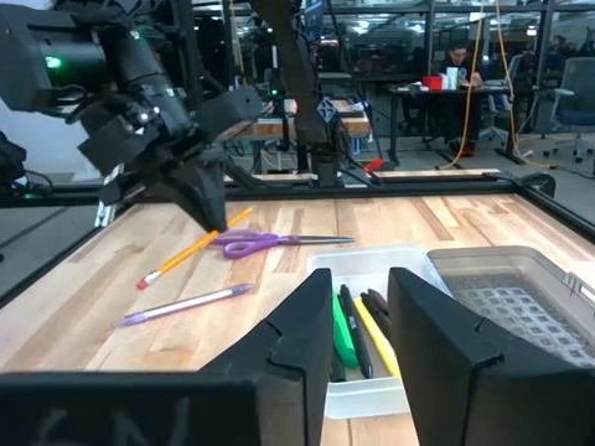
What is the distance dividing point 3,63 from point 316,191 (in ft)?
1.738

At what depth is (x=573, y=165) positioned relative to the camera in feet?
12.808

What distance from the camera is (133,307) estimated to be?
0.470 m

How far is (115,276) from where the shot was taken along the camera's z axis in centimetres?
53.8

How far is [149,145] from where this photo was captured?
36.0 centimetres

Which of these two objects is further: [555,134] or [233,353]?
[555,134]

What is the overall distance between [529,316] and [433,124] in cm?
426.1

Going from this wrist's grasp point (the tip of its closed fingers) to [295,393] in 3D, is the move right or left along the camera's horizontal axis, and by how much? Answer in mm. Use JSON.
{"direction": "left", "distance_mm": 20}

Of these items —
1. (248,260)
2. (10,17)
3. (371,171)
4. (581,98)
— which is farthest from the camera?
(581,98)

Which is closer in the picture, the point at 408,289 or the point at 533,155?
the point at 408,289

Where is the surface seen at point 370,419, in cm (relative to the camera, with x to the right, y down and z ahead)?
(5.3, 14.4, 29.1)

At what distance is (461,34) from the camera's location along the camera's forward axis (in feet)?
12.533

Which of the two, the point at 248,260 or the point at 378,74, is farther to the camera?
the point at 378,74

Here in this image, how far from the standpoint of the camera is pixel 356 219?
2.194ft

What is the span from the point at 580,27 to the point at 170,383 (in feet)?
16.465

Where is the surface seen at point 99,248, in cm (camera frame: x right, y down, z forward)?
(-29.3, 3.8, 62.7)

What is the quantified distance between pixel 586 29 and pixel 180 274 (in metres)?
4.801

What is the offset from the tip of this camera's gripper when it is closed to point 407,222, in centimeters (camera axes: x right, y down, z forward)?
(15.8, -2.0, 53.5)

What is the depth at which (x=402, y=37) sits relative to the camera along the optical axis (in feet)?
12.966

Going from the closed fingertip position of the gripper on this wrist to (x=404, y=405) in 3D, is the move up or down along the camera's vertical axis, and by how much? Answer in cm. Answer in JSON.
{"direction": "down", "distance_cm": 11.6}

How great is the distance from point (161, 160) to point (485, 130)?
15.226 feet

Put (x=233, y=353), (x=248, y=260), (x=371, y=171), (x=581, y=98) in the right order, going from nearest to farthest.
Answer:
1. (x=233, y=353)
2. (x=248, y=260)
3. (x=371, y=171)
4. (x=581, y=98)

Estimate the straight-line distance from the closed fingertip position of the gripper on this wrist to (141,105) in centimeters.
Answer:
29.9

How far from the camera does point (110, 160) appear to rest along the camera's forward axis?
0.342 metres

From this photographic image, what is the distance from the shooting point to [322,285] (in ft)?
0.301

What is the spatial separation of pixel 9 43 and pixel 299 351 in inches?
13.92

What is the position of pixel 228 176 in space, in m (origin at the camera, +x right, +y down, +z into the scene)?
(-0.133, -0.091, 0.810)
